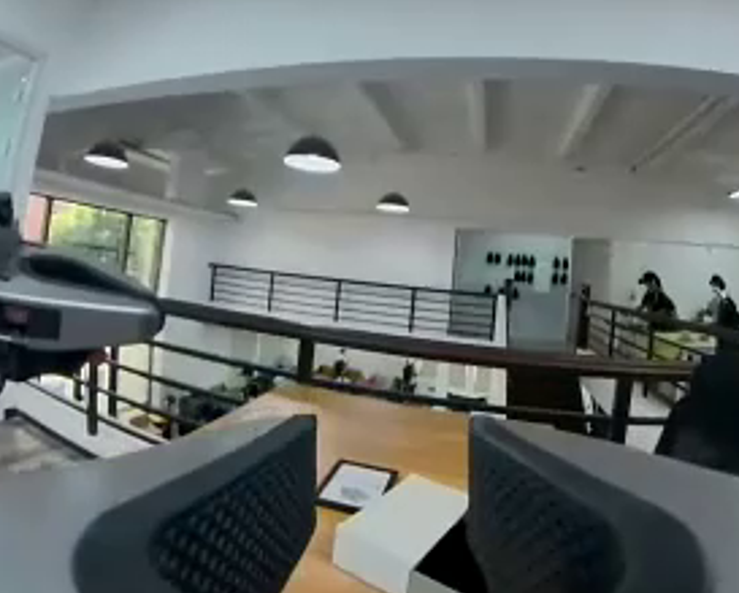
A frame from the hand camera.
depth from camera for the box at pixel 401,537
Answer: Around 0.66 meters
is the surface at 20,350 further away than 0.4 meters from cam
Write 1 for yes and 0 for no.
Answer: 0
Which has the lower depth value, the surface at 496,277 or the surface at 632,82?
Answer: The surface at 632,82
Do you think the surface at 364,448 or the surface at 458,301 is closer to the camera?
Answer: The surface at 364,448
